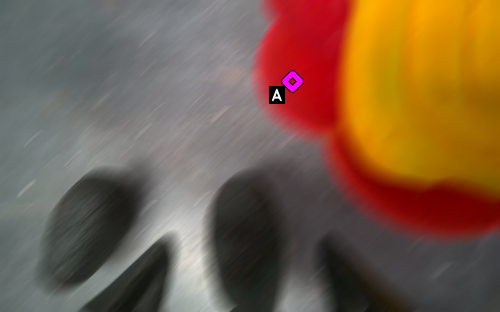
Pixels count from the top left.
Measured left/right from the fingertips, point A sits 3.7 centimeters right.
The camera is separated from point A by 13.4 centimeters.
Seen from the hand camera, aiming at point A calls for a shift up.
